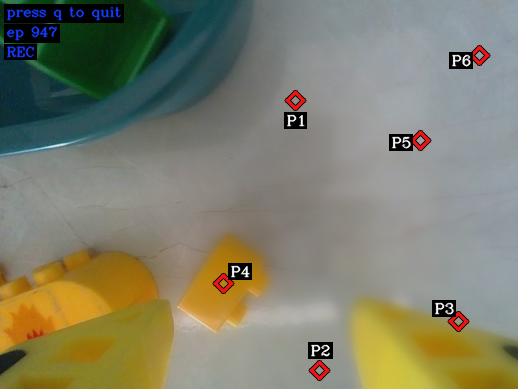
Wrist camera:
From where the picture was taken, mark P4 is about 11.9 centimetres away.
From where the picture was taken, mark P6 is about 11.0 centimetres away.
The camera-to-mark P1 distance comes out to 12.0 centimetres.
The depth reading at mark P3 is 12.6 centimetres.
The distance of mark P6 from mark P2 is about 13.7 centimetres.
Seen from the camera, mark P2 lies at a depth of 13.7 centimetres.
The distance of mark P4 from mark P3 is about 9.5 centimetres.
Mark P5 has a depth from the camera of 11.7 centimetres.
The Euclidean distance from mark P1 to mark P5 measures 4.8 centimetres.
